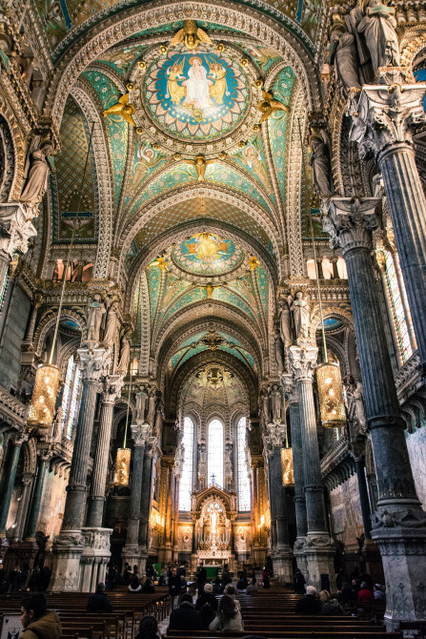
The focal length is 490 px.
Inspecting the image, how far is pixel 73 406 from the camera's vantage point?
21.5 meters

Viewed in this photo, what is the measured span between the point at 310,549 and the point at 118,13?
14.0 m

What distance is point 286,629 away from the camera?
4.83 m

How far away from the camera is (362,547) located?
1505 centimetres

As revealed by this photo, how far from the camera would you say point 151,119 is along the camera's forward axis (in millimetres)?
16453

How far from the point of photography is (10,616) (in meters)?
4.44

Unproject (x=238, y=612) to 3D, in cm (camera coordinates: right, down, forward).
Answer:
(28, 325, 539)

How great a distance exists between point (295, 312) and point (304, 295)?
2.34 feet

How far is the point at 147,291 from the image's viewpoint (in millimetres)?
23812

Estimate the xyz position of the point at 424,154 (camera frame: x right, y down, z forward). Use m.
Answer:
(5.13, -3.98, 11.79)

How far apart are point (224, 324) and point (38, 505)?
15.0 m

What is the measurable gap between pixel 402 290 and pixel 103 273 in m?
9.45

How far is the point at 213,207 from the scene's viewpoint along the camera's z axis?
1994 cm

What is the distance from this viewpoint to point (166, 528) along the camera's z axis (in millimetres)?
29734

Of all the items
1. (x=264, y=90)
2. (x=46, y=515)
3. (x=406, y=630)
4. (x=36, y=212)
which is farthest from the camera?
(x=46, y=515)

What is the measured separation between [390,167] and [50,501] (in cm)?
1761

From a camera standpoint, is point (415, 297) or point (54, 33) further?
point (54, 33)

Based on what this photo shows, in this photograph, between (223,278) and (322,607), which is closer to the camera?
(322,607)

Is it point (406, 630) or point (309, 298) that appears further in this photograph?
point (309, 298)

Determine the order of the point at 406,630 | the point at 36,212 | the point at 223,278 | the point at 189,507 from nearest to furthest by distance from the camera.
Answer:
the point at 406,630 < the point at 36,212 < the point at 223,278 < the point at 189,507

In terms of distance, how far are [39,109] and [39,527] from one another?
14.4 metres

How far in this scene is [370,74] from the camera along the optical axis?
816cm

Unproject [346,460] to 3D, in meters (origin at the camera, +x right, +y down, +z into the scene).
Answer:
(4.92, 5.18, 17.92)
